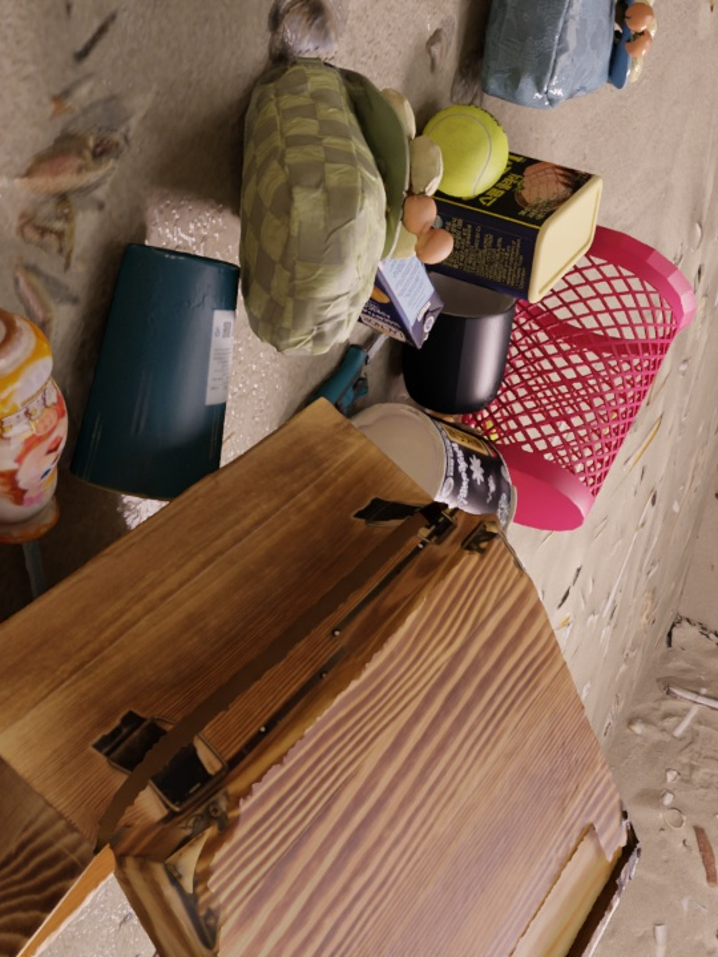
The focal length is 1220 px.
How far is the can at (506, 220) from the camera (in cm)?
96.9
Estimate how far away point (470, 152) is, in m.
0.855
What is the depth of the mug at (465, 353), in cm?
99.8
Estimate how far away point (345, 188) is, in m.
0.610
